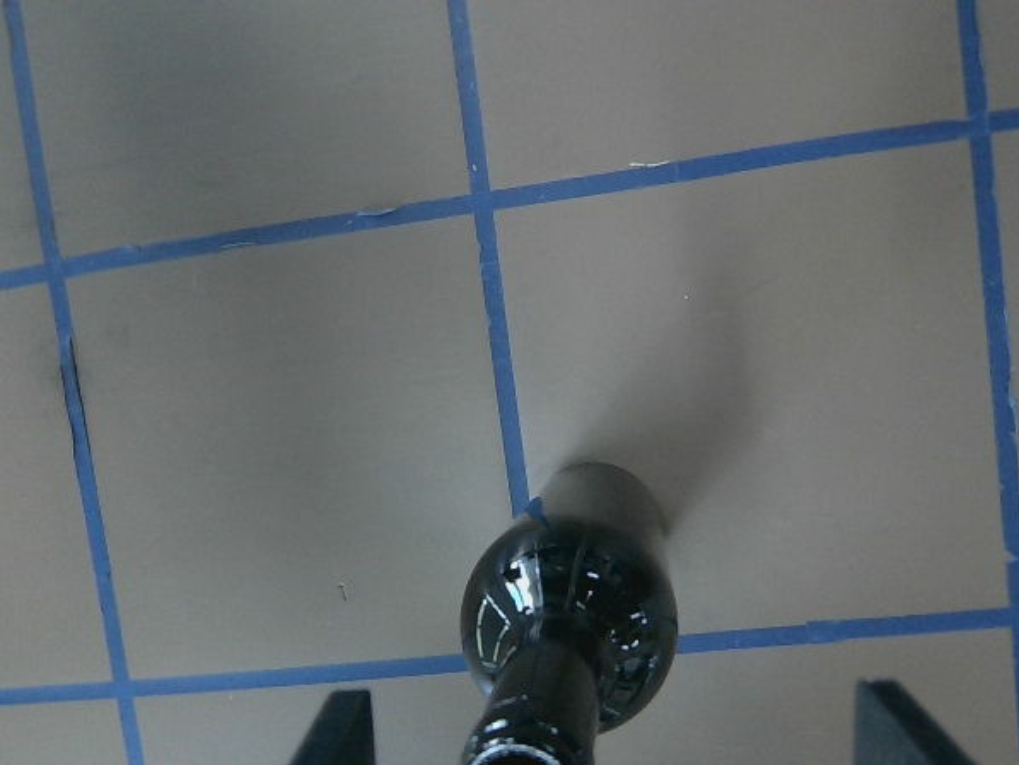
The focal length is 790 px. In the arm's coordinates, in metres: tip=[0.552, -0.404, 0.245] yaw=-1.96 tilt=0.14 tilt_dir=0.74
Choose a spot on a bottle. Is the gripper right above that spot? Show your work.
Bottle: at (572, 598)
Where the gripper would land: (625, 593)
Gap right in the picture ≈ -0.015 m
Gap up in the picture ≈ 0.000 m
Picture right, in the arm's axes = (cos(yaw), sin(yaw)) = (cos(-1.96), sin(-1.96)) = (-0.379, -0.925)
Picture up, in the arm's axes = (-sin(yaw), cos(yaw)) = (0.925, -0.379)
Move = gap right * picture right + gap up * picture up = -0.015 * (-0.379, -0.925) + 0.000 * (0.925, -0.379) = (0.006, 0.014) m
Target = tip + move = (0.552, -0.404) + (0.006, 0.014) = (0.558, -0.390) m
Distance to move = sqrt(0.006^2 + 0.014^2) = 0.015 m
Lined up (within 0.02 m)? 0.015 < 0.02, so yes
